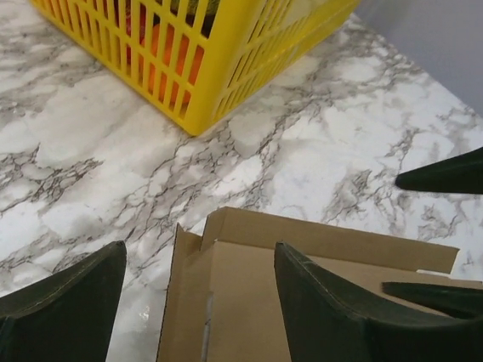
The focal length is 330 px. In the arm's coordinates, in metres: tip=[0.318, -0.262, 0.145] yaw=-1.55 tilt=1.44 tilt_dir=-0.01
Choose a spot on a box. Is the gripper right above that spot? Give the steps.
Box: at (224, 356)
Spot straight below the gripper: (167, 311)
Gap right in the image ≈ 0.046 m
Gap up in the image ≈ -0.026 m
Image right, in the arm's axes = (cos(yaw), sin(yaw)) = (cos(-1.55), sin(-1.55)) = (0.021, -1.000)
Image up, in the arm's axes = (-sin(yaw), cos(yaw)) = (1.000, 0.021)
Move = gap right × image right + gap up × image up = 0.046 × (0.021, -1.000) + (-0.026) × (1.000, 0.021) = (-0.025, -0.047) m
New position = tip + move = (0.318, -0.262) + (-0.025, -0.047) = (0.293, -0.309) m
Distance to move = √((-0.025)² + (-0.047)²) = 0.053 m
Lined up (within 0.02 m)? 0.053 ≥ 0.02, so no
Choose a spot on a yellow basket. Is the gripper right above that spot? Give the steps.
Yellow basket: at (234, 47)
Spot straight below the gripper: (167, 311)
Gap right in the image ≈ 0.021 m
Gap up in the image ≈ 0.160 m
Image right, in the arm's axes = (cos(yaw), sin(yaw)) = (cos(-1.55), sin(-1.55)) = (0.021, -1.000)
Image up, in the arm's axes = (-sin(yaw), cos(yaw)) = (1.000, 0.021)
Move = gap right × image right + gap up × image up = 0.021 × (0.021, -1.000) + 0.160 × (1.000, 0.021) = (0.160, -0.018) m
New position = tip + move = (0.318, -0.262) + (0.160, -0.018) = (0.478, -0.280) m
Distance to move = √(0.160² + (-0.018)²) = 0.161 m
Lined up (within 0.02 m)? 0.161 ≥ 0.02, so no
